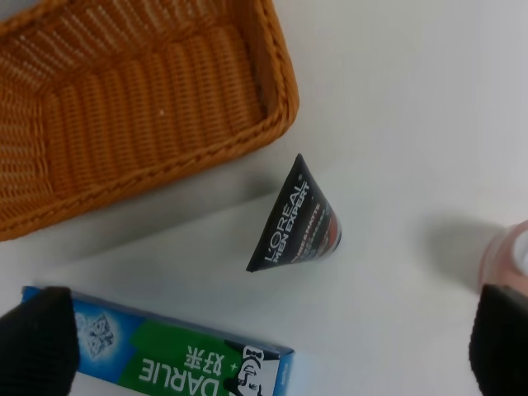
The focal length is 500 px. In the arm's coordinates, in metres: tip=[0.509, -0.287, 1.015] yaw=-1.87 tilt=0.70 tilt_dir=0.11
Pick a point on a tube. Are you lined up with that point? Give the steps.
Tube: at (297, 218)
Spot straight below the gripper: (389, 323)
Error right in the image ≈ -0.043 m
Error up in the image ≈ 0.066 m
Image right, in the arm's axes = (cos(yaw), sin(yaw)) = (cos(-1.87), sin(-1.87)) = (-0.295, -0.956)
Image up, in the arm's axes = (-sin(yaw), cos(yaw)) = (0.956, -0.295)
Move = error right · image right + error up · image up = -0.043 · (-0.295, -0.956) + 0.066 · (0.956, -0.295) = (0.076, 0.022) m
Goal = tip + move = (0.509, -0.287) + (0.076, 0.022) = (0.585, -0.265) m
Distance to move = √(0.076² + 0.022²) = 0.079 m
Lined up (within 0.02 m)? 0.079 ≥ 0.02, so no
